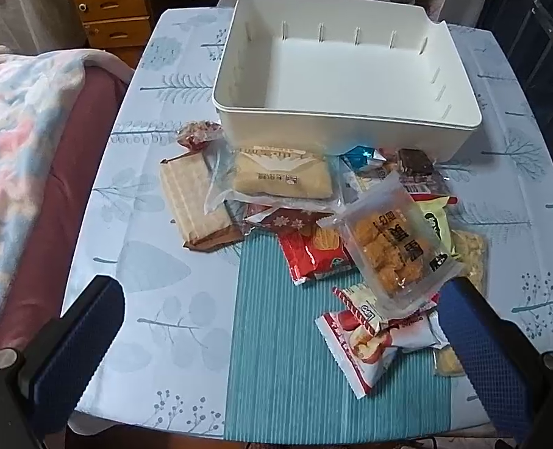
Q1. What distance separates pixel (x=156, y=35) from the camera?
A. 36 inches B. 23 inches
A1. B.

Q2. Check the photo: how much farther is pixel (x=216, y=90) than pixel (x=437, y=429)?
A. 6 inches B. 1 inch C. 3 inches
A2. C.

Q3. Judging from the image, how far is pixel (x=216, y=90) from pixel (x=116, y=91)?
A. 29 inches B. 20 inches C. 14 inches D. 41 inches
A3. B.

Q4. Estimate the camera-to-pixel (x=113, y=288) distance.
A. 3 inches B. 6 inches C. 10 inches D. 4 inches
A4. D.

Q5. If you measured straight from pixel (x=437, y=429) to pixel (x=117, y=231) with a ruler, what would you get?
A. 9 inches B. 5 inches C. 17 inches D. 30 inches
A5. C.

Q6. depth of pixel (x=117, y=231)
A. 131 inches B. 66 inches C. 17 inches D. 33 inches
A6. C.

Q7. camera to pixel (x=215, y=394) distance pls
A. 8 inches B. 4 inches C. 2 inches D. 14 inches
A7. D.

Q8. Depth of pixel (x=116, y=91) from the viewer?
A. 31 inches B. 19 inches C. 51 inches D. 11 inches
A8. A.

